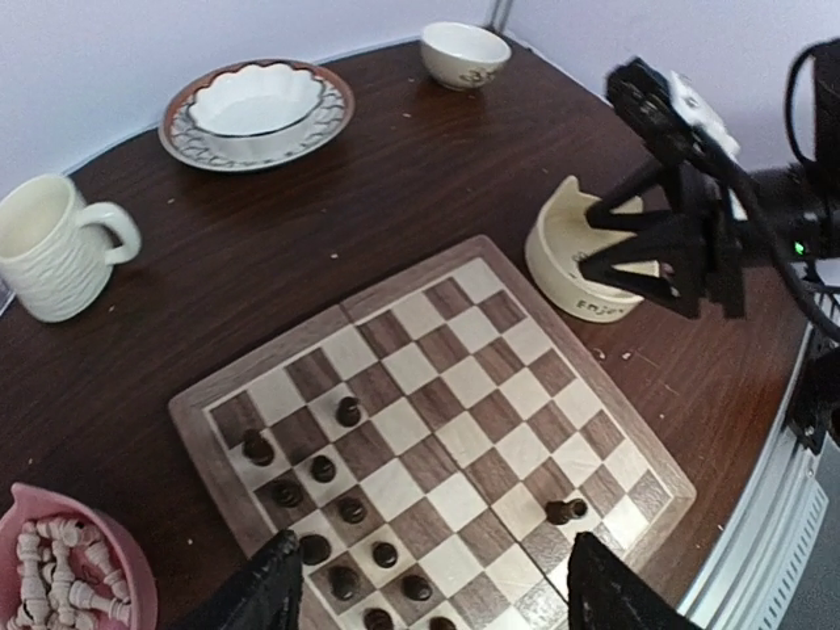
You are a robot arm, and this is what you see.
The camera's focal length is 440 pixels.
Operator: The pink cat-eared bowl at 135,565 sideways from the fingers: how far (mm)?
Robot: left: 186 millimeters
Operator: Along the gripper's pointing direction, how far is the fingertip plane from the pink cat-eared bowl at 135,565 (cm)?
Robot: approx. 6.2 centimeters
